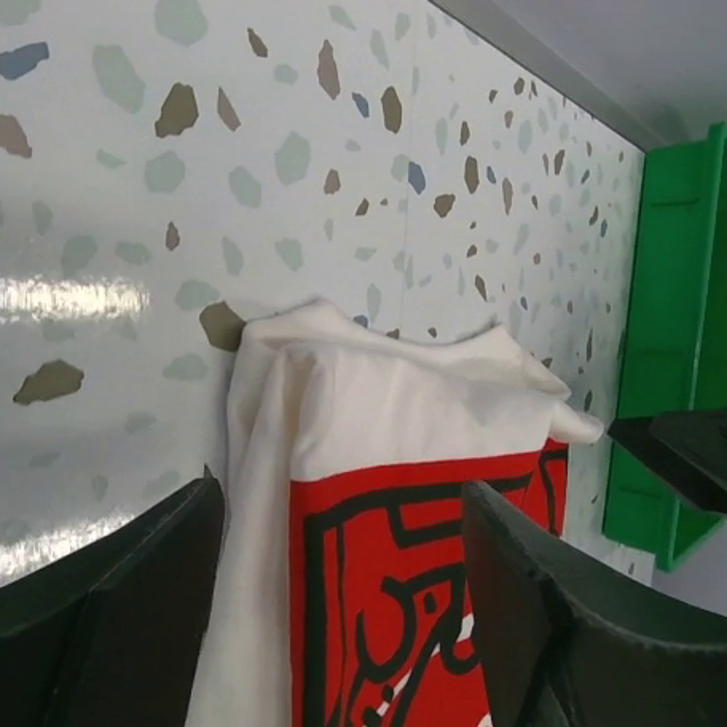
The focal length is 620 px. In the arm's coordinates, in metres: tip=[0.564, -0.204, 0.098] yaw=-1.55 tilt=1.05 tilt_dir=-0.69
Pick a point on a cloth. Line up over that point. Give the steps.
Cloth: pixel (348, 413)
Where the gripper would land: (154, 441)
Gap right in the image ≈ 0.060 m
Gap up in the image ≈ 0.006 m
Image right, in the arm's axes = (cos(yaw), sin(yaw)) = (cos(-1.55), sin(-1.55)) = (0.021, -1.000)
Image up, in the arm's axes = (-sin(yaw), cos(yaw)) = (1.000, 0.021)
Move = gap right × image right + gap up × image up = 0.060 × (0.021, -1.000) + 0.006 × (1.000, 0.021) = (0.007, -0.060) m
Goal = tip + move = (0.564, -0.204) + (0.007, -0.060) = (0.571, -0.264) m
Distance to move = √(0.007² + (-0.060)²) = 0.060 m
Already lined up (within 0.02 m)? 0.060 ≥ 0.02, so no
